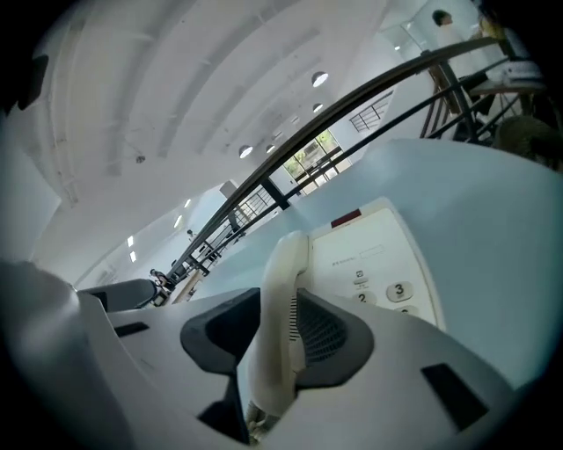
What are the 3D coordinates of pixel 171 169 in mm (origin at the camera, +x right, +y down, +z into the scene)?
(-3296, -1642, 3202)

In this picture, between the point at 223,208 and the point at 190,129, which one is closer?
the point at 223,208

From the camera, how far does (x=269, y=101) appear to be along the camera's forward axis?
3.85 metres

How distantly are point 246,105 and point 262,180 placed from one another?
183.78 inches

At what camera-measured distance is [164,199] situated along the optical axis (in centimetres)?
284.9

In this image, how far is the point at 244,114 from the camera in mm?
3827

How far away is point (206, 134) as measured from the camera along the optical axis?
3.51 metres

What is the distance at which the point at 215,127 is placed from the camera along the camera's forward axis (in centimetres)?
354.3

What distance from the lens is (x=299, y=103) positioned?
4475mm

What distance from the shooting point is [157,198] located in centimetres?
266.4

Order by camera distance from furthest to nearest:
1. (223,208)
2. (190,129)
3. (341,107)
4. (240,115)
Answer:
(240,115) → (190,129) → (223,208) → (341,107)

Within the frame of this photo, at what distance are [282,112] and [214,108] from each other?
120.01 inches

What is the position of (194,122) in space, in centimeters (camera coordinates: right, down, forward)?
(-243.0, -284.8, 283.1)

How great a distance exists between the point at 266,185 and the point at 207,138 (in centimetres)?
461.6

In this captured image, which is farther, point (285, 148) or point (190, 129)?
point (190, 129)

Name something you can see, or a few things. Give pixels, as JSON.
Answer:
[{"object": "white handset", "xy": [282, 256]}]

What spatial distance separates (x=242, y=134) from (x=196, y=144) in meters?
1.90

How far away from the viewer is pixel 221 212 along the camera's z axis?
3.163 ft
